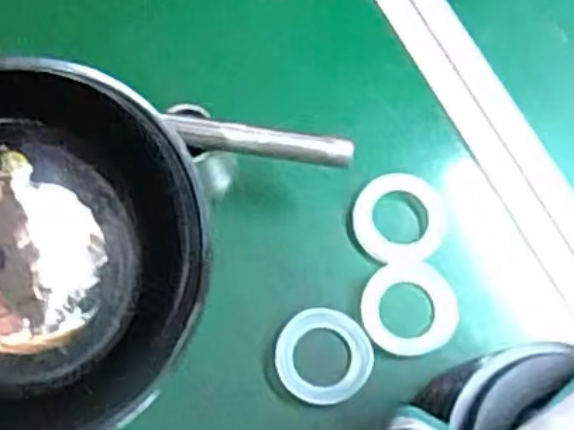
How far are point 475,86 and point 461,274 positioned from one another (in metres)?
0.143

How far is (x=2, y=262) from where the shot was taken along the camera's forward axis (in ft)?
0.894

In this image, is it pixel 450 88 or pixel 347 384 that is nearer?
pixel 347 384

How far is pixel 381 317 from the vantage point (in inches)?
20.26

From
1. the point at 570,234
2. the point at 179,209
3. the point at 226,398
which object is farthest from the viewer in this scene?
the point at 570,234

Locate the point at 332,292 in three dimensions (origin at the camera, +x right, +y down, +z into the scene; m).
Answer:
(0.028, 0.050, 0.514)

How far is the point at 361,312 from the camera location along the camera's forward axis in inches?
20.25

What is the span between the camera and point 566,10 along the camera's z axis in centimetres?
59.4

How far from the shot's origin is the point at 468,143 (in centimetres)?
57.3

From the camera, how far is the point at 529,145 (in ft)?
1.903

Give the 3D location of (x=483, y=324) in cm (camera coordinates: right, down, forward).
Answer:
(12.4, 7.0, 51.8)

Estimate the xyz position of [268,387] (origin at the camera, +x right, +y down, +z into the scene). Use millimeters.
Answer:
(-12, 107, 498)

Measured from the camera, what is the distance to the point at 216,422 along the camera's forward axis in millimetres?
493

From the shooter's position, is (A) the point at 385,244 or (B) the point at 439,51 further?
(B) the point at 439,51

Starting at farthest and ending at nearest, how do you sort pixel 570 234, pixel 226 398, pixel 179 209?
pixel 570 234 > pixel 226 398 > pixel 179 209

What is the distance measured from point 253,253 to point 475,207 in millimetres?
155

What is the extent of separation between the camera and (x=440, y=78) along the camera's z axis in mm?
586

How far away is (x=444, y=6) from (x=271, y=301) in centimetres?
25.7

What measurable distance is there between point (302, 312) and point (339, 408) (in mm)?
63

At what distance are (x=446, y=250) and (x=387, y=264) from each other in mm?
41

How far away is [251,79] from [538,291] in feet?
0.809

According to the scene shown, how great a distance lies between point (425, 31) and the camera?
0.593 m

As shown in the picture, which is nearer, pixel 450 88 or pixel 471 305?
pixel 471 305
